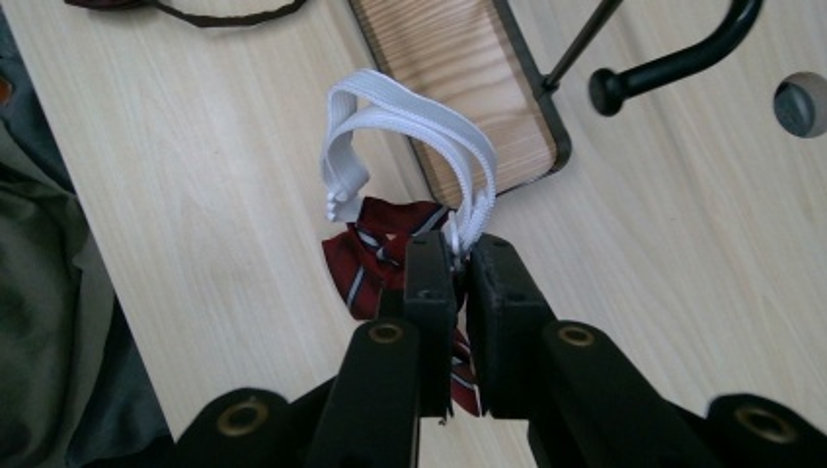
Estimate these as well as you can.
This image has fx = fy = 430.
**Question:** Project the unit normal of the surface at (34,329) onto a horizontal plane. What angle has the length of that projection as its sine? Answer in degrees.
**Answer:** 25°

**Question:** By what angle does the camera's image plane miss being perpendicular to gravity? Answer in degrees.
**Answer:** 2°

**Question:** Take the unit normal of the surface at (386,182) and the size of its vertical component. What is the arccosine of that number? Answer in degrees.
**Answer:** 0°

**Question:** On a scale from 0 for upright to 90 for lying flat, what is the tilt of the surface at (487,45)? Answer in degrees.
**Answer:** 90°

